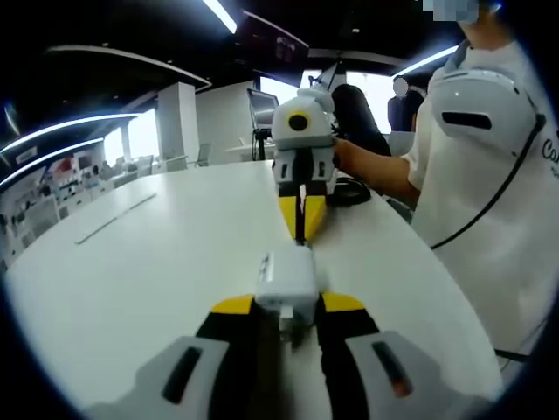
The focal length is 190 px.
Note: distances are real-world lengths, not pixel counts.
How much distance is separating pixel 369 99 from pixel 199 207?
498.2 cm

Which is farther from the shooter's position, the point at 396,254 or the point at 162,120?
the point at 162,120

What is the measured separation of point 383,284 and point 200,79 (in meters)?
5.020

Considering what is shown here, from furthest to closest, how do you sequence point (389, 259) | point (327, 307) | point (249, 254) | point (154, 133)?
point (154, 133) > point (249, 254) > point (389, 259) > point (327, 307)

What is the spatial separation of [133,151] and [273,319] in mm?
6750

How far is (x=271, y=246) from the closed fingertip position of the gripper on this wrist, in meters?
0.072

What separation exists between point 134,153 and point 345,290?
6.693 meters

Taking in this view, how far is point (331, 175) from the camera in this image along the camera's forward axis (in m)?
0.216

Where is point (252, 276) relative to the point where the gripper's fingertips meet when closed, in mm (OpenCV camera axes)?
(-24, 9, 27)

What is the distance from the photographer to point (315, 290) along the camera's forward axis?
3.67 inches

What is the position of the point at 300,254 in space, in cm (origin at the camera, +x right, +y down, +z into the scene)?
(1.1, 3.0, 11.8)

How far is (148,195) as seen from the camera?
45.2cm

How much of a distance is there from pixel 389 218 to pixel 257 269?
19.1 centimetres

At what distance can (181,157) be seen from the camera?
325.2 centimetres

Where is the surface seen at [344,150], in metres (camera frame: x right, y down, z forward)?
(0.121, -0.116, 0.340)

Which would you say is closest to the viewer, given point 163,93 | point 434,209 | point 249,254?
point 249,254

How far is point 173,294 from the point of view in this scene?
0.418ft

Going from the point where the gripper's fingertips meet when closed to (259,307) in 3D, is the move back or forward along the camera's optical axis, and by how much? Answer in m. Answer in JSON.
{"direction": "back", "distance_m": 0.031}

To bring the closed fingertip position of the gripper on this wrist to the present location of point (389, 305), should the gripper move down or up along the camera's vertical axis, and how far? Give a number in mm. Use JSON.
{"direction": "down", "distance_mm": 20}

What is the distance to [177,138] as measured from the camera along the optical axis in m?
3.486

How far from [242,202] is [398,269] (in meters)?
0.269

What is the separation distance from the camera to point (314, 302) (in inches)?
3.54

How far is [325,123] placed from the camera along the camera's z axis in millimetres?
215

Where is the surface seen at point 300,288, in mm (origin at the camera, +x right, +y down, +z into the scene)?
(9, 43, 93)

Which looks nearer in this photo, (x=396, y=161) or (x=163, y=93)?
(x=396, y=161)

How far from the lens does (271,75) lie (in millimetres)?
832
